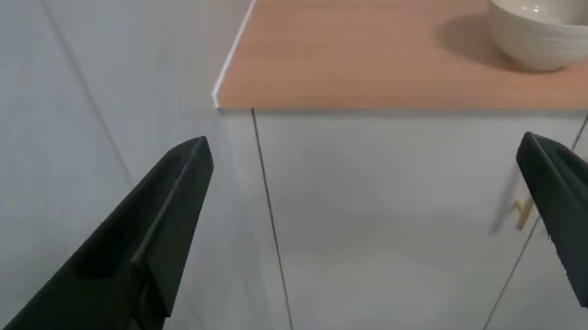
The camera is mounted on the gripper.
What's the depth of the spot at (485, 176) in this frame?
Approximately 43.6 cm.
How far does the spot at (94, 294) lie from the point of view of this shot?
Maybe 8.0 cm.
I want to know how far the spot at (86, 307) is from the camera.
Estimated at 7.7 cm.
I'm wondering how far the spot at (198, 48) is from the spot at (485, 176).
roughly 32.5 cm
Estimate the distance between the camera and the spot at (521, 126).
Maybe 38.8 cm.
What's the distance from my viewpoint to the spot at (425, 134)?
It's about 40.9 cm away.
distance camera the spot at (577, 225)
The camera is 9.2 cm from the spot at (577, 225).
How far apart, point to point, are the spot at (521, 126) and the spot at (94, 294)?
Somewhere around 40.8 cm.
